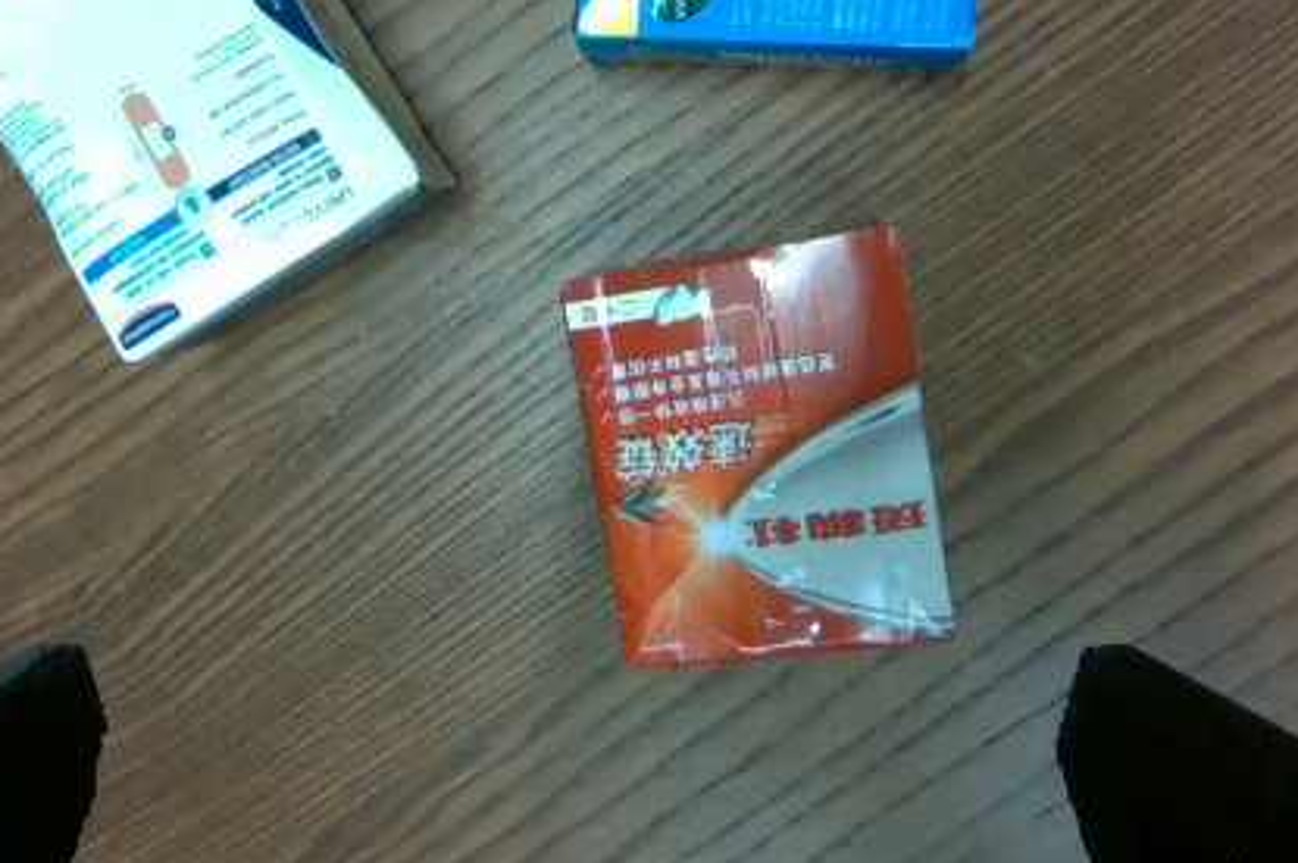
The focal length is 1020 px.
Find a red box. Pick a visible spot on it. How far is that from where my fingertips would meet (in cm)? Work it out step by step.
Where the fingertips would meet: pixel (564, 702), depth ≈ 9.5 cm
Red box: pixel (745, 351), depth ≈ 21.3 cm
Ahead = object depth - fingertip depth = 21.3 - 9.5 = 11.8 cm
Right of the fingertips ≈ 3.8 cm
Down from the fingertips ≈ -3.0 cm
Straight-line distance = √(ahead² + right² + down²) = √(11.8² + 3.8² + (-3.0)²) = 12.8 cm
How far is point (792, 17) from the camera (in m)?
0.207
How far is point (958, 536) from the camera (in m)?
0.237
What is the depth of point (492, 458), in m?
0.254
